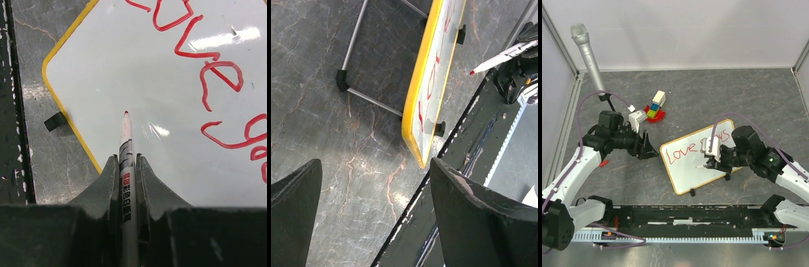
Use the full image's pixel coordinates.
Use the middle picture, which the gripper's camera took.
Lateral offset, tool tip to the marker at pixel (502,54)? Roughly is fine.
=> 13 cm right
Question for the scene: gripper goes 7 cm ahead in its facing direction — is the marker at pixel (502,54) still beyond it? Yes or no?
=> yes
